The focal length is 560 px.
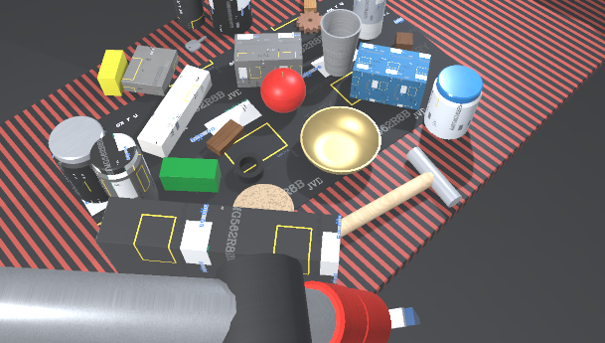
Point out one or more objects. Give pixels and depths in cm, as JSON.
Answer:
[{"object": "box", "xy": [389, 76], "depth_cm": 94.6}, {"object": "gear", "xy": [309, 22], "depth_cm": 110.3}, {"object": "hammer", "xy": [404, 193], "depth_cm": 88.5}, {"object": "jar", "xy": [76, 157], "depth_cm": 79.3}]

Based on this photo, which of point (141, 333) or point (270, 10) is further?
point (270, 10)

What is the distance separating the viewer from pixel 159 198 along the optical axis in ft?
2.927

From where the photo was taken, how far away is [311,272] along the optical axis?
26.43 inches

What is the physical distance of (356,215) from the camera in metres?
0.863

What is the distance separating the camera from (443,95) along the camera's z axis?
2.907ft

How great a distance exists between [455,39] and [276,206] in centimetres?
50.7

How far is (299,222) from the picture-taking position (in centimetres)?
66.3

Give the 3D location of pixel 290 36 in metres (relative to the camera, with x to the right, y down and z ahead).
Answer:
(-0.021, -0.243, 0.998)

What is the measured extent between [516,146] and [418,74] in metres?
0.209

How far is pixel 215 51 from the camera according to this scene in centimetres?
107.9

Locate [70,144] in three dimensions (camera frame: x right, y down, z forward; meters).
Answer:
(-0.334, -0.039, 0.804)

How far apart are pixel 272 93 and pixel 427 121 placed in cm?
27.0

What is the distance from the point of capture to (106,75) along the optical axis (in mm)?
985

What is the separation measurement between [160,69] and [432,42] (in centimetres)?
52.4

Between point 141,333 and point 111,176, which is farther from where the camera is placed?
point 111,176

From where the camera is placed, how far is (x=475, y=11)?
1.136 meters
